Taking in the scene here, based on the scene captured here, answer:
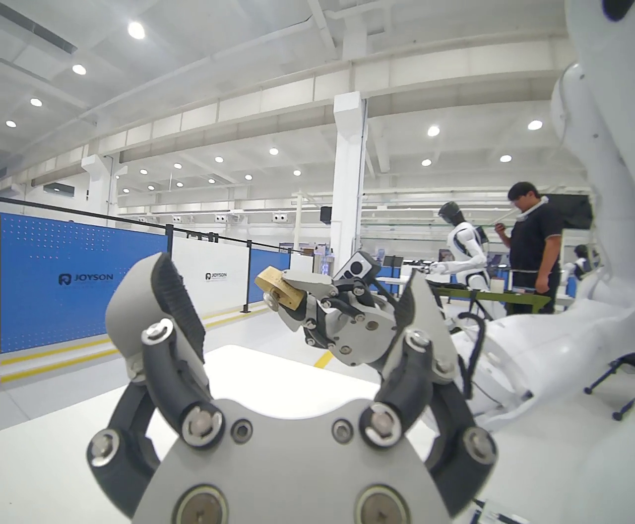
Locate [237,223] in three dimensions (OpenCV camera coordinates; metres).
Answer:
(-1.834, -1.208, 6.915)

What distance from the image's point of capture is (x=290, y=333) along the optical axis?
2961mm

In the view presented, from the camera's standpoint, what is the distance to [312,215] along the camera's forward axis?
21.598 ft

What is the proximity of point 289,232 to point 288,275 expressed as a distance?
250.52 inches

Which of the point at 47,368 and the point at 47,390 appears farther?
the point at 47,368

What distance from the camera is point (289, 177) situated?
258.03 inches

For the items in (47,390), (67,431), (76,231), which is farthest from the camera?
(76,231)

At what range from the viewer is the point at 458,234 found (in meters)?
2.175

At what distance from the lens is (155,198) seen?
7.381 metres

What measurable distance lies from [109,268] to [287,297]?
2427mm

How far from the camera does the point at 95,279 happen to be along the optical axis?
1.897m

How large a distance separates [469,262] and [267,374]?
2.155 m

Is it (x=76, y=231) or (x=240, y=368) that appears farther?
(x=76, y=231)

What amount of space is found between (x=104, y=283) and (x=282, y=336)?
184.6 cm

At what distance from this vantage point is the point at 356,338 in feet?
0.761

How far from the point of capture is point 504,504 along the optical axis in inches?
35.31

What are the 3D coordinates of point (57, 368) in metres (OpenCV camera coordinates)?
(-1.679, 0.718, 1.505)
